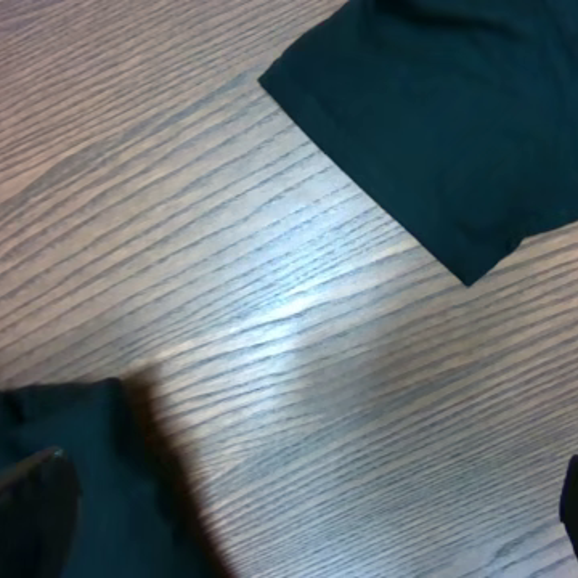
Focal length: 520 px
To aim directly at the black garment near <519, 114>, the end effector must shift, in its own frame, up.
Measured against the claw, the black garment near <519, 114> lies right.
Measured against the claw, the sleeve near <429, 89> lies right.
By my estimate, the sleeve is 27.1 centimetres from the camera.
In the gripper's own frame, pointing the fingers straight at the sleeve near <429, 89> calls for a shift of 5.6 centimetres right and 5.2 centimetres up.
